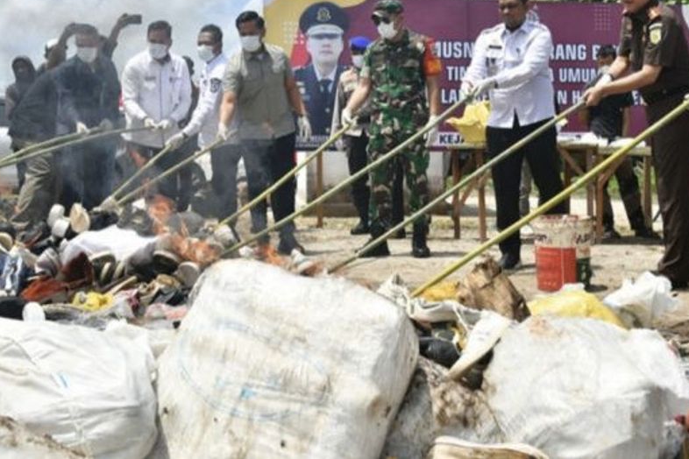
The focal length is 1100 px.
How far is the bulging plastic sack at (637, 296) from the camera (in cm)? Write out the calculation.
Edge pixels: (620, 320), (668, 279)
Real size ≈ 26.4 cm
Size in pixels = sqrt((668 - 620)^2 + (320 - 279)^2) = 63 px
Distance from the camera = focal length * real size / size in pixels = 1100 * 26.4 / 63 = 461.0 cm
